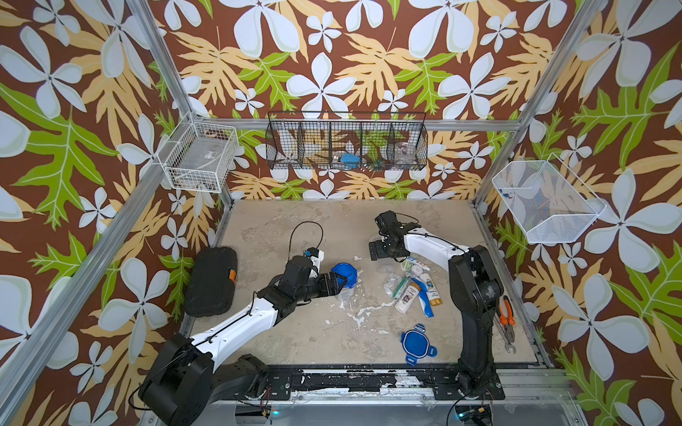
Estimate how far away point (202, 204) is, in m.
1.06
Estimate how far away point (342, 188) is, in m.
1.23
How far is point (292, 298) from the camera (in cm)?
65.0
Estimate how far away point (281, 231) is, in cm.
112.2
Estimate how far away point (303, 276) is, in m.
0.66
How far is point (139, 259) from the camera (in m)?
0.71
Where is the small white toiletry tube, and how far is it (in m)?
(407, 298), 0.905 m
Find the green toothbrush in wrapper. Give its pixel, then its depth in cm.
(404, 279), 94.6 cm
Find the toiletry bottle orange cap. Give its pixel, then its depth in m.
(425, 279), 0.952 m
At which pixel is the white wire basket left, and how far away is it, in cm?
(199, 157), 86.9 cm
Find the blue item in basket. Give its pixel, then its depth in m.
(350, 160), 0.960 m
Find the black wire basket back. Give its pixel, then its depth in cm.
(331, 141), 98.8 cm
